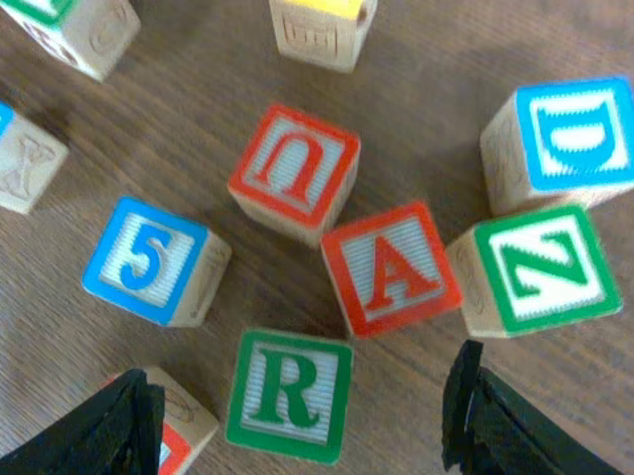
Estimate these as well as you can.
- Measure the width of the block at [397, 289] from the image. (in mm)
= 31
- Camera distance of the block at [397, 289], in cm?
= 11.3
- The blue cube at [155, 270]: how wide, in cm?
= 3.9
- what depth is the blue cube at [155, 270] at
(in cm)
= 12.2
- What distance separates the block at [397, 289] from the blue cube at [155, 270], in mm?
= 67
